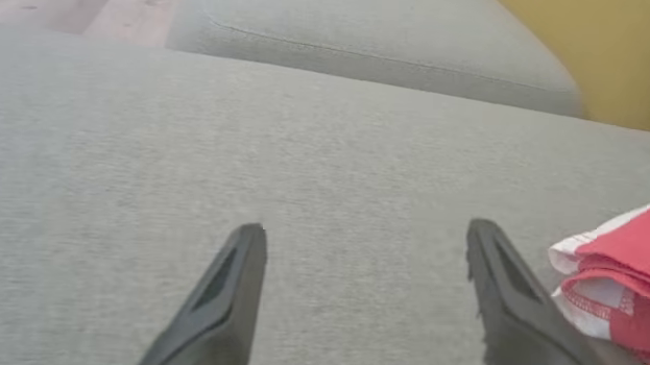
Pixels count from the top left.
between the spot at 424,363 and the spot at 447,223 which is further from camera the spot at 447,223
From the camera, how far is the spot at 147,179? 10.4 in
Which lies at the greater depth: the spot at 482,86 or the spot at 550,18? the spot at 550,18
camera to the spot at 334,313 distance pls 8.6 in
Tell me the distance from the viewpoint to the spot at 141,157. 11.0 in
